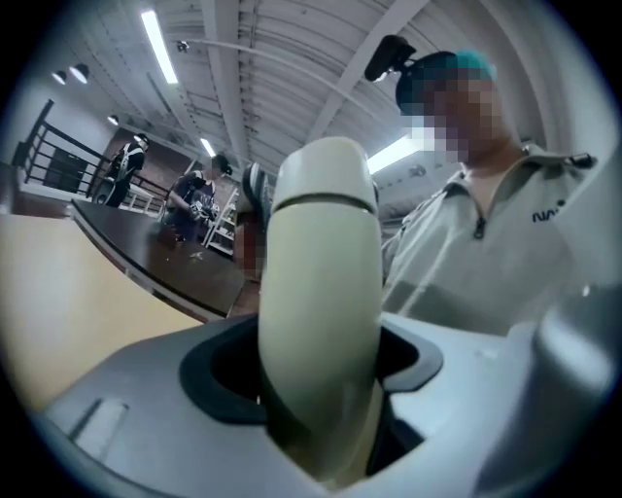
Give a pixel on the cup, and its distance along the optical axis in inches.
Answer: (320, 320), 2.3 in
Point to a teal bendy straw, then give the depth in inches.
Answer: I can't find the teal bendy straw in this picture.
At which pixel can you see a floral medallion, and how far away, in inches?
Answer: This image doesn't seem to have a floral medallion in it.
